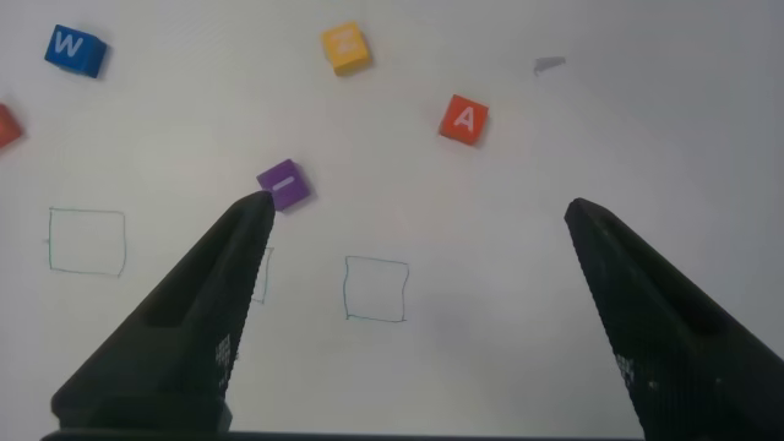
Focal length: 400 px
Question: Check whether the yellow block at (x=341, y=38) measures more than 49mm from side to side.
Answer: Nope

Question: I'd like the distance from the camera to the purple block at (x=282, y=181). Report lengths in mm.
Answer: Approximately 301mm

